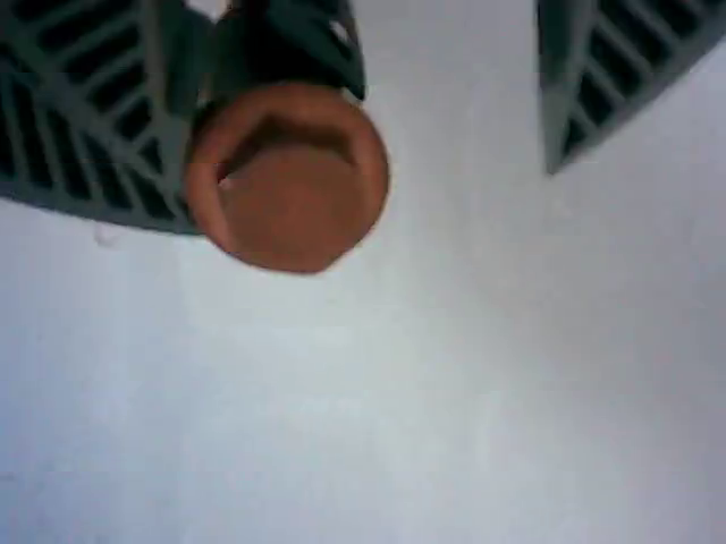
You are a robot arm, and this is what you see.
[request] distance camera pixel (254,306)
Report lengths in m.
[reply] approximately 0.228 meters
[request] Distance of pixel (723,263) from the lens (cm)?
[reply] approximately 25.8 centimeters
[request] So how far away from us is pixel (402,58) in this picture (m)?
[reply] approximately 0.235 meters
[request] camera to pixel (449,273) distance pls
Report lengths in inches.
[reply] approximately 9.4 inches
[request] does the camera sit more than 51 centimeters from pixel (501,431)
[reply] no
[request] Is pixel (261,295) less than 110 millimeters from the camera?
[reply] no
